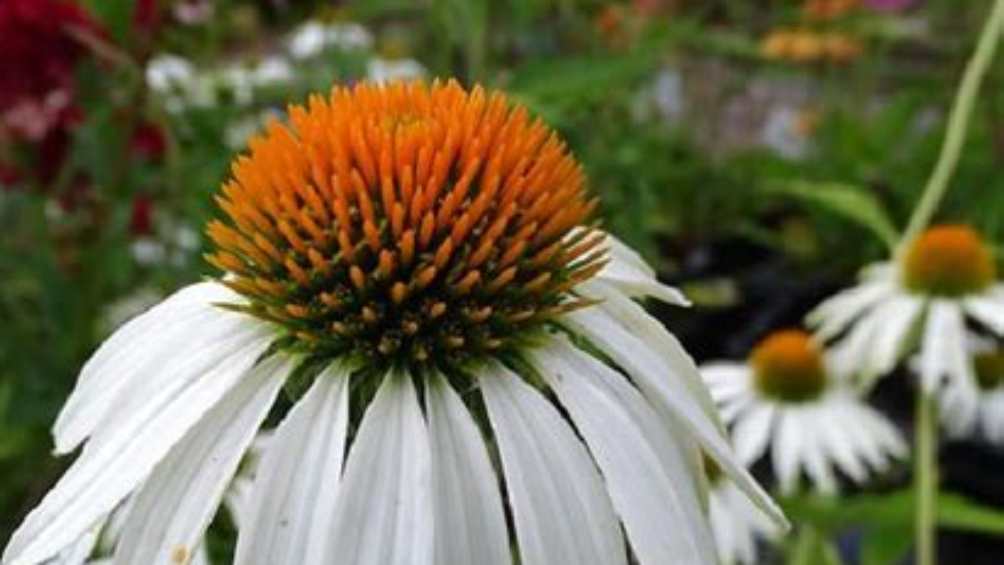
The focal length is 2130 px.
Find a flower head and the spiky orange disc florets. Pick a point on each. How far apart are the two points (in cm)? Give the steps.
Flower head: pixel (395, 427), depth ≈ 19.2 cm
Spiky orange disc florets: pixel (405, 225), depth ≈ 20.8 cm
Gap across the image ≈ 2.0 cm
Depth gap = 20.8 − 19.2 = 1.6 cm
Total distance = √(gap across the image² + depth gap²) = √(2.0² + 1.6²) = 2.6 cm
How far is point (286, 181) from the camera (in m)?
0.214
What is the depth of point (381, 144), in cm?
21.0
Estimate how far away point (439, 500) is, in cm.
18.6
